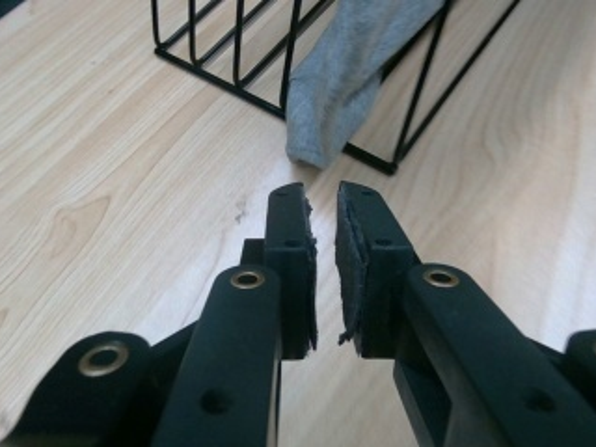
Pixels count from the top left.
What is the direct line distance between the spot at pixel column 475, row 157 and the spot at pixel column 444, row 69? Measure in m. Digits only. 0.055
In terms of depth, which comes first from the camera: the spot at pixel column 442, row 282 or the spot at pixel column 190, row 49? spot at pixel column 442, row 282
camera to the spot at pixel column 475, row 157 distance pls
Measure in m. Digits only. 0.183
Is it the spot at pixel column 54, row 112 or the spot at pixel column 302, row 116 that's farther from the camera? spot at pixel column 54, row 112
Which is the more faraway one, the spot at pixel column 2, row 425 or the spot at pixel column 444, row 69? spot at pixel column 444, row 69
Any idea how far the spot at pixel column 54, row 112 is from the spot at pixel column 2, row 425? Measure in m. Digits only. 0.164
What's the 3D distance the spot at pixel column 442, row 282 to the spot at pixel column 190, row 49? Measure in m. Digits only. 0.205
